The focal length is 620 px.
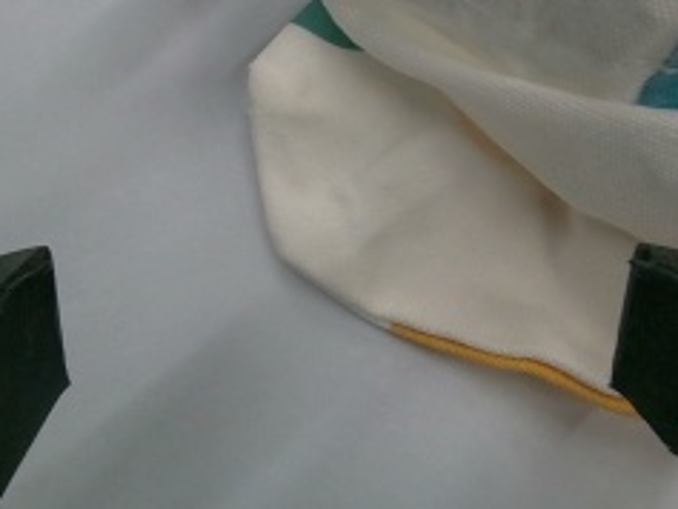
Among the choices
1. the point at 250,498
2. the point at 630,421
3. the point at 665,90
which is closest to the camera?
the point at 665,90

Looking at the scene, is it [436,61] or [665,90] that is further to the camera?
[436,61]

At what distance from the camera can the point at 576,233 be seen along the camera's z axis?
6.45 inches

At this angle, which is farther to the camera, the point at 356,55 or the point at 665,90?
the point at 356,55

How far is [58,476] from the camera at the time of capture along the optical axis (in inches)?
5.18

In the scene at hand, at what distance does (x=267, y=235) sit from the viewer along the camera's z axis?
164mm

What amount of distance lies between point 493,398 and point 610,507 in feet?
0.116

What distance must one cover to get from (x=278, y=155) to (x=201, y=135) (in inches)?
1.02

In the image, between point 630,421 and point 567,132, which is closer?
point 567,132

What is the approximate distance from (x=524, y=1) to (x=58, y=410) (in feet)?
0.425

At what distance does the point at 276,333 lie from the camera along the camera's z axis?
0.154 m

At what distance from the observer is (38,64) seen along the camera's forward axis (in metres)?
0.170

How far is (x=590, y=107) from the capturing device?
0.122 metres

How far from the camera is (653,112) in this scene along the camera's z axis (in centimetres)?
11.7

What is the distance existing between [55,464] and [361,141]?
10.7 centimetres

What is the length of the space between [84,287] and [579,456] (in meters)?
0.127

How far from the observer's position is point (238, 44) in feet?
0.614

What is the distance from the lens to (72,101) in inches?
6.61

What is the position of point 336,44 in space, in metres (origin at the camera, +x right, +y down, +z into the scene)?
(-0.001, -0.060, 0.175)

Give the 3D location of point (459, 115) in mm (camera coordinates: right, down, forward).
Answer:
(31, -37, 166)

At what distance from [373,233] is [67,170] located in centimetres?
8.3

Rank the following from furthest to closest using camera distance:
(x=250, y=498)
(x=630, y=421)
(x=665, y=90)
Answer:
(x=630, y=421)
(x=250, y=498)
(x=665, y=90)

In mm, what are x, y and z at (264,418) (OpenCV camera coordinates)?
(-18, 38, 146)
